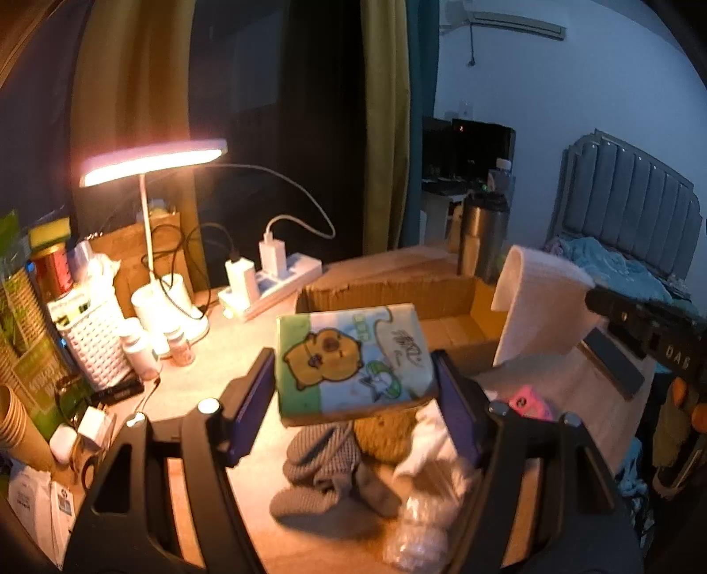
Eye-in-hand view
(1) From where this photo was taken, how far away is the counter near (203, 379) in centimetres?
Solution: 28.8 cm
(2) Please determine how far apart the spot at pixel (570, 216) and the tissue pack near (353, 357) are. [centimetres]
Solution: 221.8 cm
(3) What depth does the camera see the cardboard box near (446, 303) at in centimetres?
Solution: 38.3 cm
(4) does the camera sit more than 20 cm from the spot at pixel (184, 260)
Return a boolean.
Solution: true
(5) Which object lies further away from the lens, the tissue pack near (353, 357) or the spot at pixel (206, 76)?
Solution: the spot at pixel (206, 76)
(6) Could you figure out which of the spot at pixel (236, 231) and the brown sponge near (387, 436) is farther away?
Solution: the spot at pixel (236, 231)
